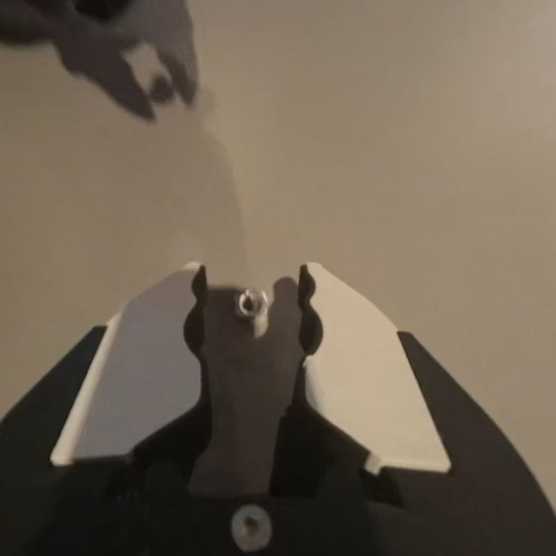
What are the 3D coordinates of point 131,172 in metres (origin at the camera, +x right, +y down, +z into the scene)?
(-0.091, -0.064, 0.205)

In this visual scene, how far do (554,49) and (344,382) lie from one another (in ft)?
0.997

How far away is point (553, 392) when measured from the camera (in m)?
0.177

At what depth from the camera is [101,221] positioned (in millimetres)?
193

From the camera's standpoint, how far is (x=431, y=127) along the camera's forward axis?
0.228 meters

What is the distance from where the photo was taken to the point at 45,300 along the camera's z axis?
17.6cm

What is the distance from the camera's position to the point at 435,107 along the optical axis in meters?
0.234

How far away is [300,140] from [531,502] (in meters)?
0.205

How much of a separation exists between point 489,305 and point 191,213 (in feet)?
0.563

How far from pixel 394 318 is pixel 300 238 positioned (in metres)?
0.067

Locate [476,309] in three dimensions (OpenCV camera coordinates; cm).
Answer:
(10.4, 1.7, 18.9)

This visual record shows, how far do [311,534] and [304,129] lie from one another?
0.717 feet

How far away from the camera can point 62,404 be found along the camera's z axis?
6.7cm

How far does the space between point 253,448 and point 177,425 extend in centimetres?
10.8

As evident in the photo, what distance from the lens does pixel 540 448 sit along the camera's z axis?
16.8 centimetres

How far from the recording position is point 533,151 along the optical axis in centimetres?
22.5

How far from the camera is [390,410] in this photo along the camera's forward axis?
2.85 inches

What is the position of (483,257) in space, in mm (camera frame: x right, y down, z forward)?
(112, -11, 200)
